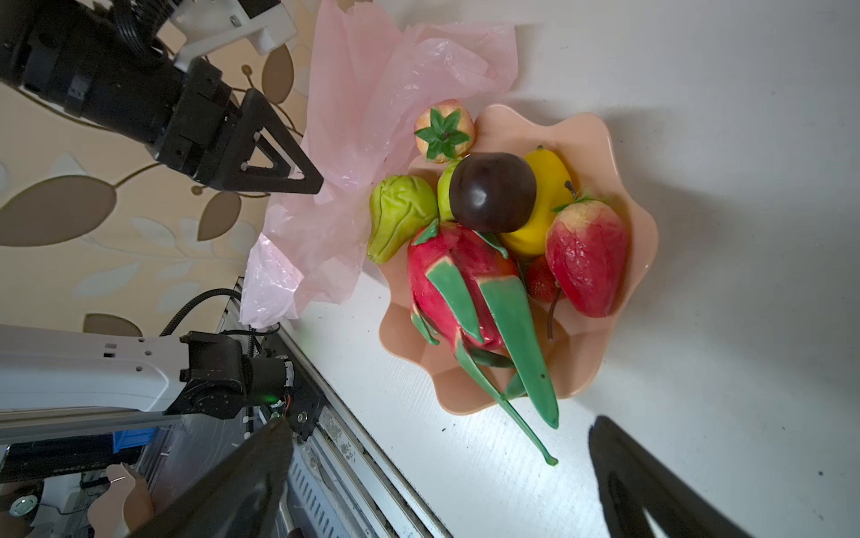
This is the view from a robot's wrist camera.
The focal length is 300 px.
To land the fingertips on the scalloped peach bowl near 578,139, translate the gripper 0.114m to the right, 0.061m up and 0.193m forward.
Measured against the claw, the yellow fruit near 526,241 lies right.
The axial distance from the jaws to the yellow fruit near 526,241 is 0.161m.
